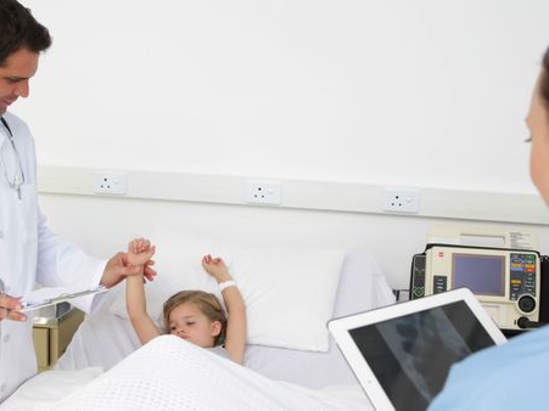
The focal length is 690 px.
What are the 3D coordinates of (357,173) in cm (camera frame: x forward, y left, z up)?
(251, -30, 12)

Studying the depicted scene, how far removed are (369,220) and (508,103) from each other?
0.63m

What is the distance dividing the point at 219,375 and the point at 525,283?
1.18m

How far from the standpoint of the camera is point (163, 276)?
2279 mm

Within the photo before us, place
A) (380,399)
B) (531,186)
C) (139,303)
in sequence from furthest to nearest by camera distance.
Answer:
(531,186), (139,303), (380,399)

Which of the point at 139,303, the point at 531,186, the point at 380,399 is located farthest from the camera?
the point at 531,186

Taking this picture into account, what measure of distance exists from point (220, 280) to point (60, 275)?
0.54m

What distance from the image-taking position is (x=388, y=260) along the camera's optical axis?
8.33 ft

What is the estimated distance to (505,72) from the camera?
243 cm

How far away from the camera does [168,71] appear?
2.50 meters

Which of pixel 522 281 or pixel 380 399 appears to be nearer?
pixel 380 399

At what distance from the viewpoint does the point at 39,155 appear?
8.43 feet

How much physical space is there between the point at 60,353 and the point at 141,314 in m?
0.42

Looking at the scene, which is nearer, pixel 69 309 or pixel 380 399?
pixel 380 399

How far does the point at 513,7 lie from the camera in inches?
94.4

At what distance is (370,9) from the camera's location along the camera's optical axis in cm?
242

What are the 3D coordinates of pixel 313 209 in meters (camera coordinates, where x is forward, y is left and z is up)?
(2.53, -0.14, -0.02)

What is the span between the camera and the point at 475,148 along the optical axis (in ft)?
8.10

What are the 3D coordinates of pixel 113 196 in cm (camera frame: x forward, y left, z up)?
(256, 60, 3)

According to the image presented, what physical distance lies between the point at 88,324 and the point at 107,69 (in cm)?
94

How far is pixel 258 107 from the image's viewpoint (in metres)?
2.50

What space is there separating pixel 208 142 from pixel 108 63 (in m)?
0.47
